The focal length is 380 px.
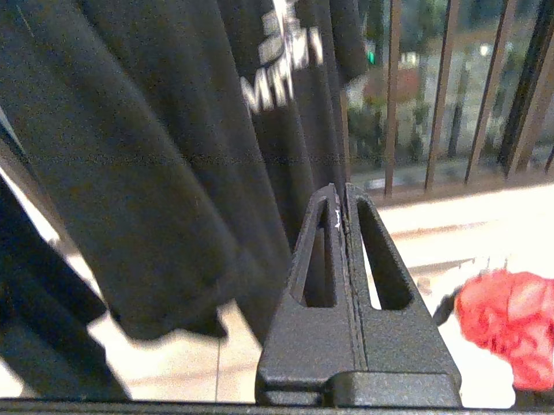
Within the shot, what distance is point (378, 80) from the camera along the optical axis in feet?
3.213

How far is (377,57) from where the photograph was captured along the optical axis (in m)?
0.944

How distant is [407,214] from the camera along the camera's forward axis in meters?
1.207

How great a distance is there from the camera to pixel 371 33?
910 millimetres

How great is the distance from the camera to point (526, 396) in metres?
0.738
